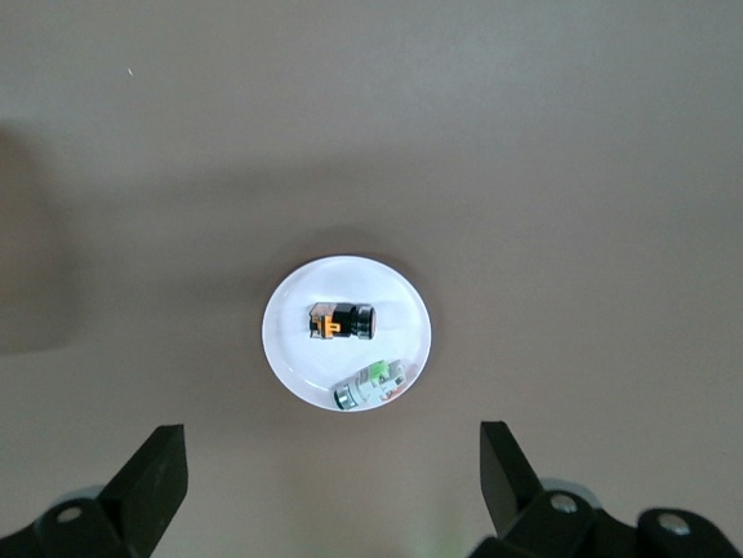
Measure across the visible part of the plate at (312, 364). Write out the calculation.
True size ≈ 18.4 cm
Edge pixels: (262, 333), (430, 333)
Apparent size = 430 − 262 = 168 px
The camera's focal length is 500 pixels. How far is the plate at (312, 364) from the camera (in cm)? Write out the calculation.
Depth = focal length × true size ÷ apparent size = 500 × 18.4 ÷ 168 = 54.8 cm
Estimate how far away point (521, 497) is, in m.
0.11
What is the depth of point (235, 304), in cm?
55.6
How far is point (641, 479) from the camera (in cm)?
60.8
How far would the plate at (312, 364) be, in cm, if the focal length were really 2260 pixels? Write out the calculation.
Depth = focal length × true size ÷ apparent size = 2260 × 18.4 ÷ 168 = 247.5 cm
